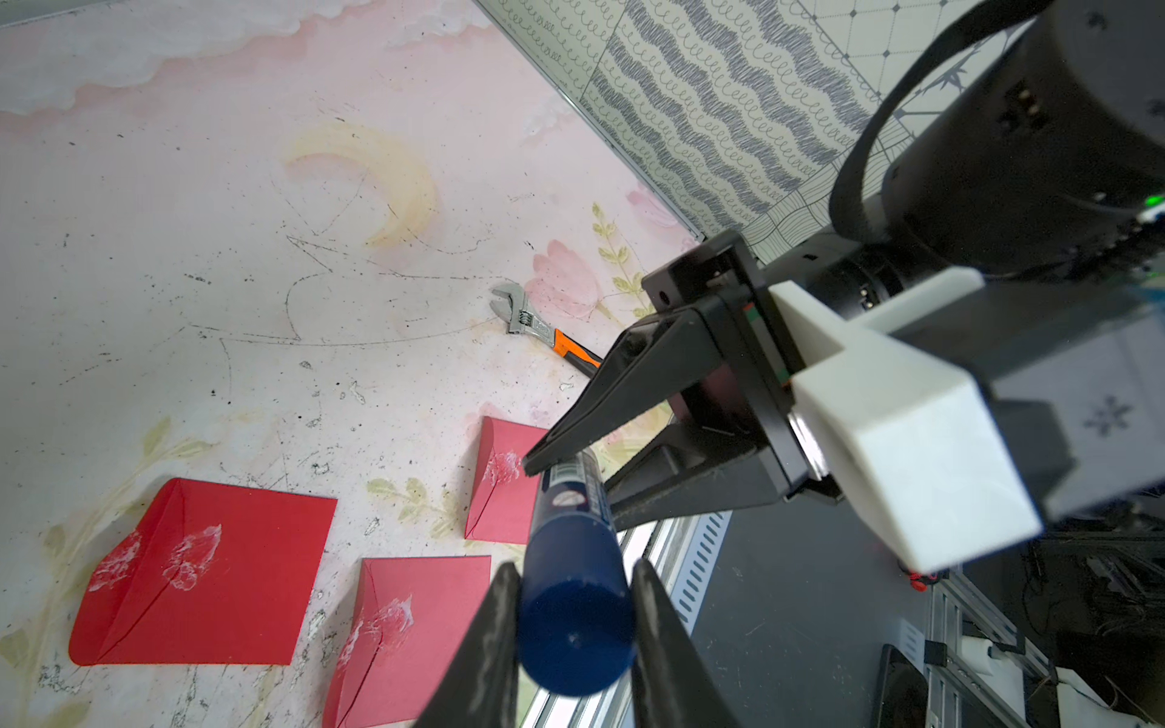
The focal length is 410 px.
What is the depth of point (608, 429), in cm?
14.8
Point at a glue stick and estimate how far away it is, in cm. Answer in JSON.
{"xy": [576, 610], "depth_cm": 7.7}
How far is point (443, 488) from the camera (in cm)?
38.7
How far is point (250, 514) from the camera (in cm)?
31.8
